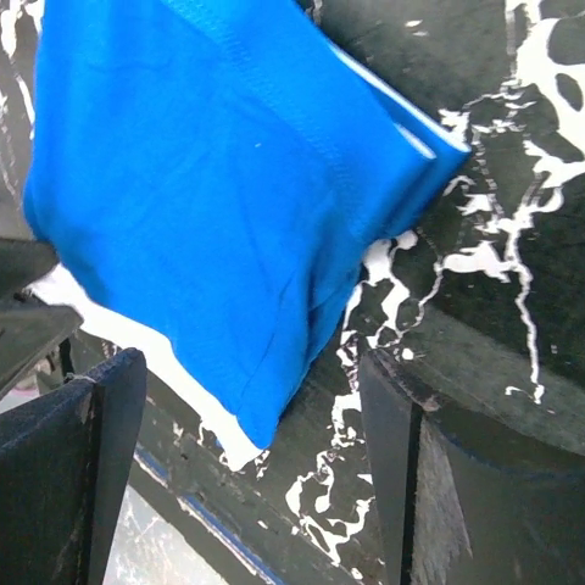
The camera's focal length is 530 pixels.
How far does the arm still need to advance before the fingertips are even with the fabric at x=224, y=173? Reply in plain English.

Close to 77 millimetres.

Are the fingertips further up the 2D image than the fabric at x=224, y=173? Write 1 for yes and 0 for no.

0.

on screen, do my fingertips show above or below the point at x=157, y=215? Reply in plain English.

In the photo, the fingertips are below the point at x=157, y=215.

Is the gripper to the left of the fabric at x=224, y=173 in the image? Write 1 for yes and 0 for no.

0

